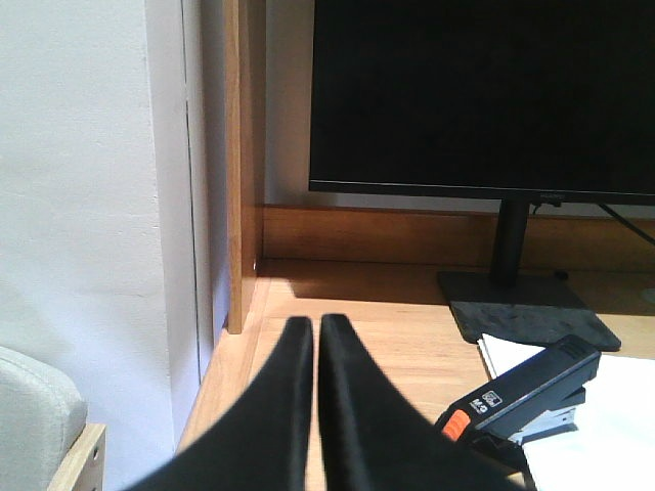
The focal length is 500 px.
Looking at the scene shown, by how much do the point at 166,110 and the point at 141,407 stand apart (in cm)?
34.6

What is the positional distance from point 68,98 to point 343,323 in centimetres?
45.6

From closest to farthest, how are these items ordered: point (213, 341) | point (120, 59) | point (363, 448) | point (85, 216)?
point (363, 448) → point (120, 59) → point (85, 216) → point (213, 341)

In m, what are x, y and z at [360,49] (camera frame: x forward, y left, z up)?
(0.519, -0.046, 0.180)

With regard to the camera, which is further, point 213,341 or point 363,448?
point 213,341

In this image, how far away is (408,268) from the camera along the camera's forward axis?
0.75 metres

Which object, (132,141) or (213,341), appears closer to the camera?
(132,141)

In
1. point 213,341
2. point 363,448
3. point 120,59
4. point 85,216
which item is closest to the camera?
point 363,448

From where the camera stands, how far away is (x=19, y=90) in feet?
1.55

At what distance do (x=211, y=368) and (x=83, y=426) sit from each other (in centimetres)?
15.5

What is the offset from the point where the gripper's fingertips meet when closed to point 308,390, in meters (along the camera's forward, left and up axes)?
(-0.036, 0.002, 0.002)

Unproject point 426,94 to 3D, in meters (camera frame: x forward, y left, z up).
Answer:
(0.528, -0.115, 0.136)

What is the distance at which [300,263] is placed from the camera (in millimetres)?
757

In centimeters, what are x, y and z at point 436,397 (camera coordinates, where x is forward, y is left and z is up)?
(47.7, -11.3, -16.3)

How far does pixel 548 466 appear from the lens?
1.269ft

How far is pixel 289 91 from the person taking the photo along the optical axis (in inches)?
28.29

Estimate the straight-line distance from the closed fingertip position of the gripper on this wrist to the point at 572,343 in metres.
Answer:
0.36

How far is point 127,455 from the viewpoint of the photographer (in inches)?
24.54

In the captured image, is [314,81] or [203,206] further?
[203,206]

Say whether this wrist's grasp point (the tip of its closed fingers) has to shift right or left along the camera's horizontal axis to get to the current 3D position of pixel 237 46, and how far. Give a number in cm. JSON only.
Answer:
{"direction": "left", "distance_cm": 7.2}

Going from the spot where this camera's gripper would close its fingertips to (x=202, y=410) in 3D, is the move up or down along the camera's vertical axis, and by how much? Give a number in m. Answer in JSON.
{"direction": "down", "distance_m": 0.134}

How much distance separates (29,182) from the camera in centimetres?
50.4

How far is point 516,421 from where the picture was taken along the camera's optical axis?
0.38 m

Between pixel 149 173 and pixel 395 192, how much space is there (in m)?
0.26

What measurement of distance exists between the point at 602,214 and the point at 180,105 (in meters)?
0.62

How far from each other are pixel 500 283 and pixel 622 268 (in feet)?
0.72

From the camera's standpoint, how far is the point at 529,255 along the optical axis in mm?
754
